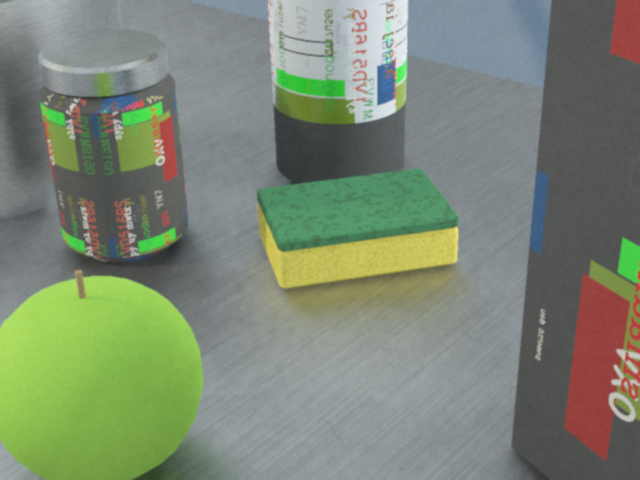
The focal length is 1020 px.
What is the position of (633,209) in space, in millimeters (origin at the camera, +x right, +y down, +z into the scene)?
(90, -9, 293)

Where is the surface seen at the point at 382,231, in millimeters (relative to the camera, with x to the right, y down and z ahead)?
(29, -4, 479)

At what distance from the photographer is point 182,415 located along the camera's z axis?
351 mm

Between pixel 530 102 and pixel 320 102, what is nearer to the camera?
pixel 320 102

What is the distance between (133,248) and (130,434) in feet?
0.579

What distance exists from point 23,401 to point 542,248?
0.177m

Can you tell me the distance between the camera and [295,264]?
476 mm

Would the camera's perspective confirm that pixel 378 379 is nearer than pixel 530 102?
Yes

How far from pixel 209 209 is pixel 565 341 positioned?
26.6cm

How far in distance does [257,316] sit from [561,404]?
16.2cm

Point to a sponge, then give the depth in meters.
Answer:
[356,227], 0.479 meters

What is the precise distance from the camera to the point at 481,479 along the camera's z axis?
368 millimetres

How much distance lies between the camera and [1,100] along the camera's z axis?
20.56 inches

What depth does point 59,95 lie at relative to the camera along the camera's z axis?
0.471m

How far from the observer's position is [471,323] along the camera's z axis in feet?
1.493

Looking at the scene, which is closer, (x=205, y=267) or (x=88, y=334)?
(x=88, y=334)

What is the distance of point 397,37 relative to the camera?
0.547 m

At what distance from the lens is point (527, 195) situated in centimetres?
56.2
